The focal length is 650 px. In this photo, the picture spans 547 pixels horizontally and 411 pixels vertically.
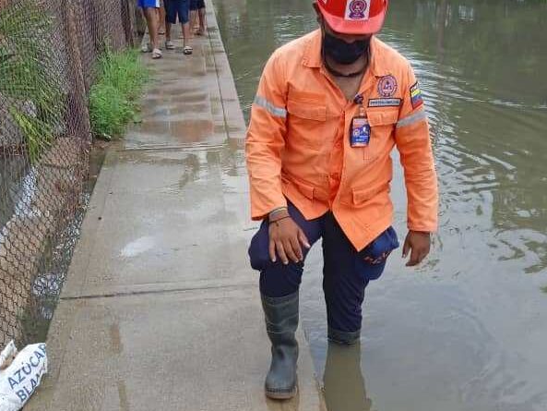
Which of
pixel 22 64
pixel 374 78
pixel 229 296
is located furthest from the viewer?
pixel 22 64

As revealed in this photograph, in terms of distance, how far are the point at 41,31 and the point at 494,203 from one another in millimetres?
3328

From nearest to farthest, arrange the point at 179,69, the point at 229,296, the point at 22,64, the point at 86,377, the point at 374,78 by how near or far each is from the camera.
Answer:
the point at 374,78, the point at 86,377, the point at 229,296, the point at 22,64, the point at 179,69

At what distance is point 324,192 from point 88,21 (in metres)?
4.12

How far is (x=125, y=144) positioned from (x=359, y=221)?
325 cm

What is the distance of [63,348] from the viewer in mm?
2838

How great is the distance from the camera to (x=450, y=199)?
15.5 feet

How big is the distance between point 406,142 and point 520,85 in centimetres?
615

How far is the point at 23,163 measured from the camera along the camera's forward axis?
456 centimetres

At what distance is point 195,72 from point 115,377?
5.34 metres

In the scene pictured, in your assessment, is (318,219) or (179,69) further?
(179,69)

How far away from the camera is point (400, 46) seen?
10133 millimetres

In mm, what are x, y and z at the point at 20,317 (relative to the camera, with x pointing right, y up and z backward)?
(-1185, -524, -3084)

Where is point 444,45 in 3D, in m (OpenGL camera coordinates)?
(2.66, 2.49, -10.13)

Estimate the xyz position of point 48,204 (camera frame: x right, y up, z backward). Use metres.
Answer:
(-1.37, 0.01, -3.99)

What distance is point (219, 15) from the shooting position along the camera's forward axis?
14.0m

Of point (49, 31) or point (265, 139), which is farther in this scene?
point (49, 31)

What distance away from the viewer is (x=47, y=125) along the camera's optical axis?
14.0 ft

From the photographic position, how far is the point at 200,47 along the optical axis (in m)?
8.91

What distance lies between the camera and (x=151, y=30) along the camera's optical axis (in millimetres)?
8013

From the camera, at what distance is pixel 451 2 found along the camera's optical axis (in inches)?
572

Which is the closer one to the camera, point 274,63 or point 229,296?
point 274,63

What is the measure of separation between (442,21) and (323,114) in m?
10.7
